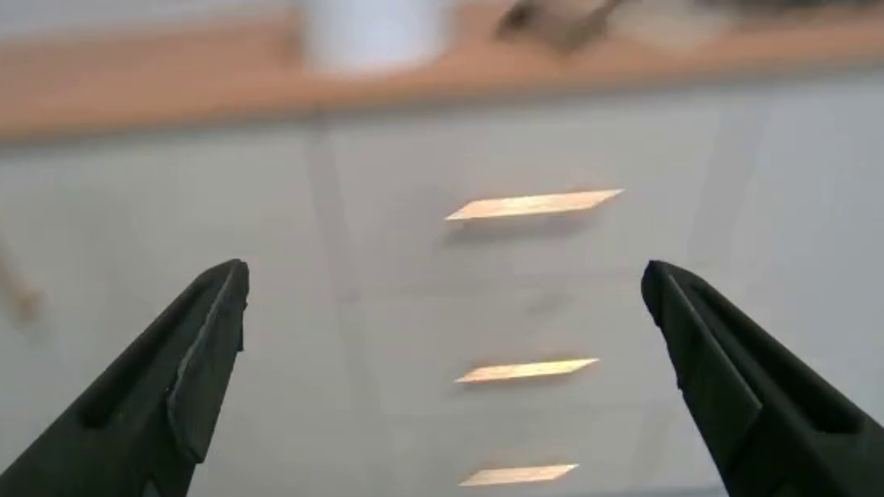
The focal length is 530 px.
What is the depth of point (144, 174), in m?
0.506
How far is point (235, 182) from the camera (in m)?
0.514
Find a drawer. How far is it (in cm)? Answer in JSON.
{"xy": [429, 160], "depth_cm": 50.7}
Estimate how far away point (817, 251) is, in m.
0.586
